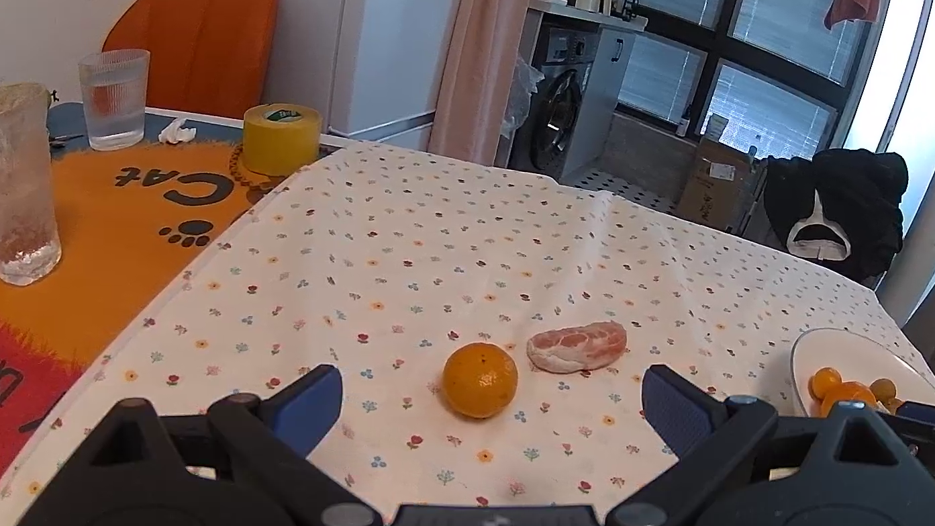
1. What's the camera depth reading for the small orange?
I'd estimate 9.5 inches.
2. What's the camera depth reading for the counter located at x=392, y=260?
I'd estimate 14.3 inches.
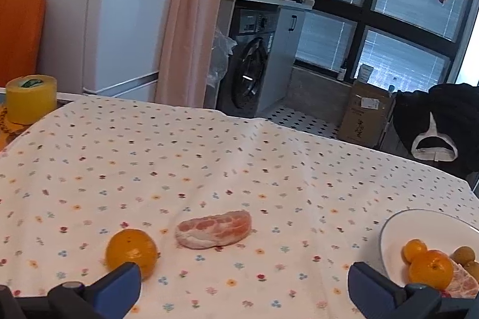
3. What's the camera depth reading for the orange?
I'd estimate 9.1 inches.
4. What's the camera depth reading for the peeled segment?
I'd estimate 11.2 inches.
